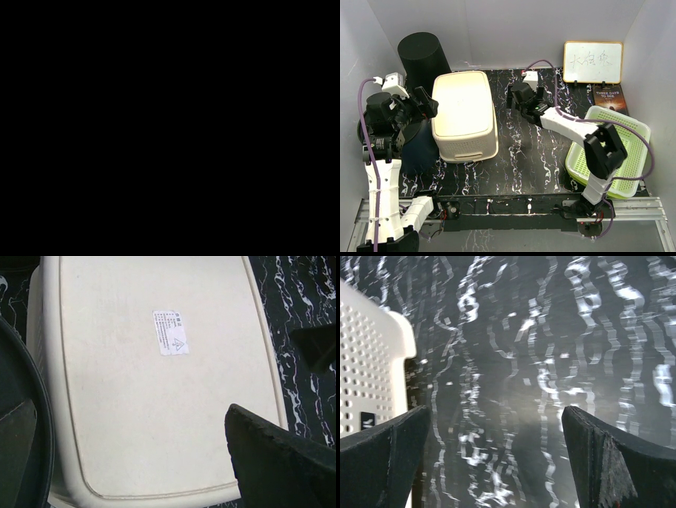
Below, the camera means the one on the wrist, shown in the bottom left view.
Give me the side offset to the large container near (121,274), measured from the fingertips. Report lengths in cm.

Estimate: 1.0 cm to the left.

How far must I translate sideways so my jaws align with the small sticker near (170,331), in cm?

It's 3.9 cm to the right.

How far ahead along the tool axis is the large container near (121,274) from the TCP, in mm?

Close to 195 mm.

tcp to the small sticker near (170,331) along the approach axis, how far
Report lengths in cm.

15.0 cm from the fingertips.

